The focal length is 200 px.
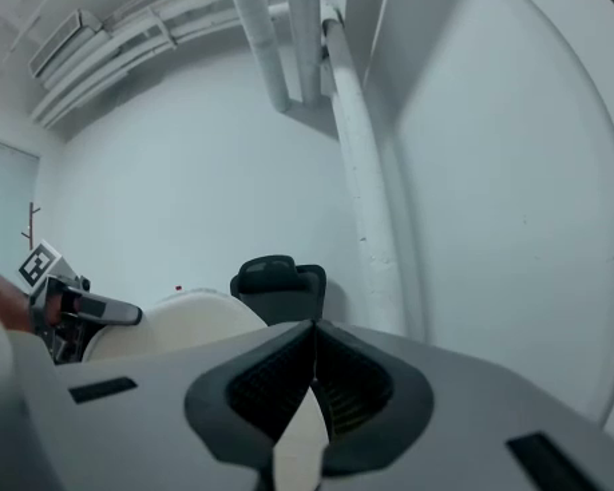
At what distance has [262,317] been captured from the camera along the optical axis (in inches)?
38.37

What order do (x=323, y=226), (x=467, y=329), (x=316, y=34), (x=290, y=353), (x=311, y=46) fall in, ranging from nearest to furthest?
(x=290, y=353) → (x=467, y=329) → (x=316, y=34) → (x=311, y=46) → (x=323, y=226)

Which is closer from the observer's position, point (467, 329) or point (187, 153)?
point (467, 329)

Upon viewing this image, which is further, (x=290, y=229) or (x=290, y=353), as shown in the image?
(x=290, y=229)

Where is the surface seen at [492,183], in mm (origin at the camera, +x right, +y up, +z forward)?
(384, 117, 311)

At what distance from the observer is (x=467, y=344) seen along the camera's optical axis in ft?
1.524

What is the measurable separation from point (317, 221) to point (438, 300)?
27.19 inches

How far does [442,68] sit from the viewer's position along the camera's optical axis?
0.336 metres

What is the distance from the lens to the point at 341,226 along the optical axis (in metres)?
1.072

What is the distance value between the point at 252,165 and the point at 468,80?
1087 mm

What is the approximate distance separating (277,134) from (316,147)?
0.257 metres

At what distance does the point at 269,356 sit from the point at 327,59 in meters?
1.108

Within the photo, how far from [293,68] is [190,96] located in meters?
0.792

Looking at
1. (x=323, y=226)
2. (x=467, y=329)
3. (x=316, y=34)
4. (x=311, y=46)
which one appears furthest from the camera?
(x=323, y=226)

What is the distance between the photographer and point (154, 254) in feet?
3.848

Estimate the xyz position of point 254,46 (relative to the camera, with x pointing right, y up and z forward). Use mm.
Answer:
(-246, 863, 632)

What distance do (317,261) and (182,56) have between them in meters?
2.050

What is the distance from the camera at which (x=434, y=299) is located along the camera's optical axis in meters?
0.646

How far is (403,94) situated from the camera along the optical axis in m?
0.564

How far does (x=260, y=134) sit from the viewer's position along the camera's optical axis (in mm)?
1111

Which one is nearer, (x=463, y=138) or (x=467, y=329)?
(x=463, y=138)

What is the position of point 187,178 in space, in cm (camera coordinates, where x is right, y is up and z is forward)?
(-76.6, 40.8, 115.0)

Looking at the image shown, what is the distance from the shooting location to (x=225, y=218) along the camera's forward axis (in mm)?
1129
